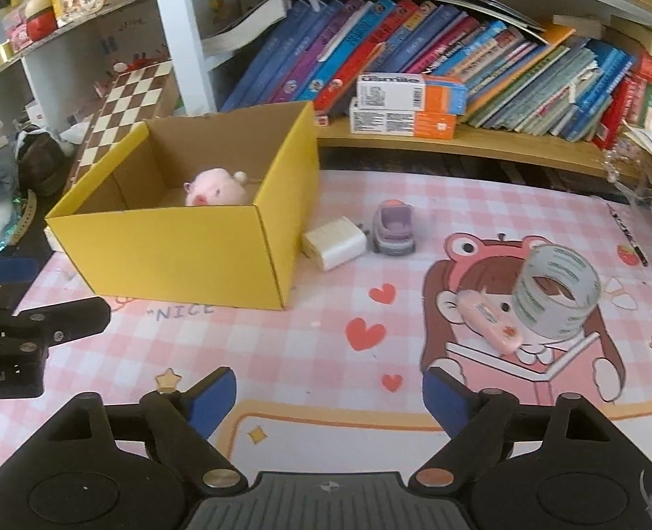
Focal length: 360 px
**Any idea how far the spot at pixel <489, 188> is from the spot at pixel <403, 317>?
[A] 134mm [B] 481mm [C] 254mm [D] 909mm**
[C] 254mm

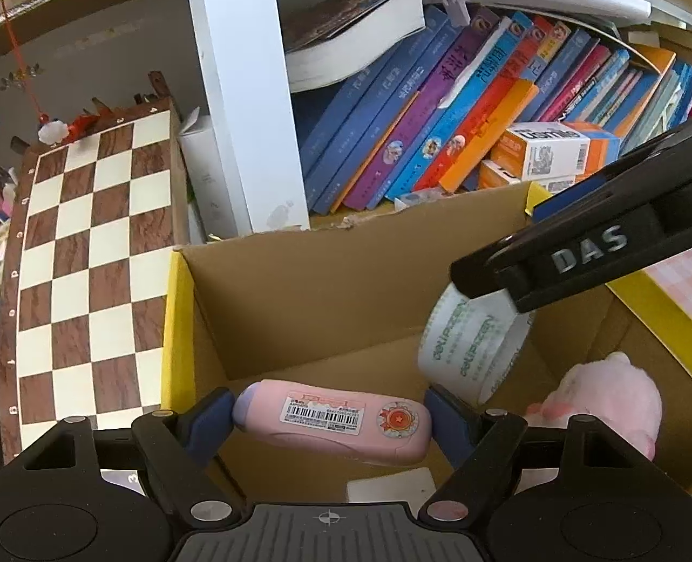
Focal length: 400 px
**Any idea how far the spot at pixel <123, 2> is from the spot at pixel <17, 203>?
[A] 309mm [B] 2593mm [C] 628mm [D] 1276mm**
[A] 309mm

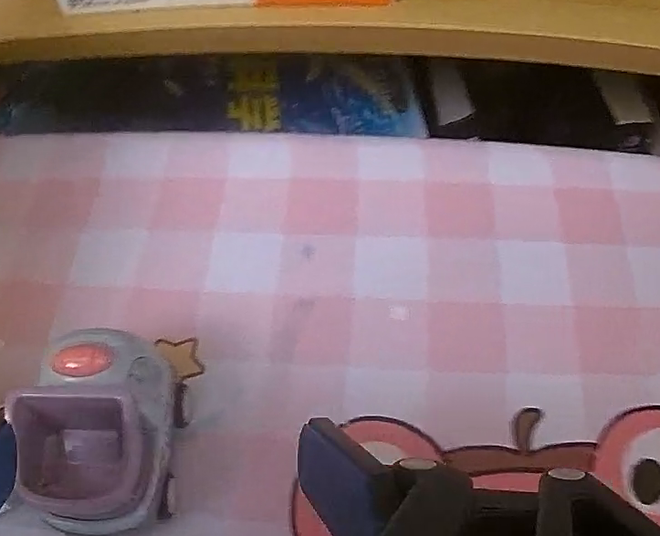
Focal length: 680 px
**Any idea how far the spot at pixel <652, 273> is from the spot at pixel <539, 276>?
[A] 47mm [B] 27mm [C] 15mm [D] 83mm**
[A] 47mm

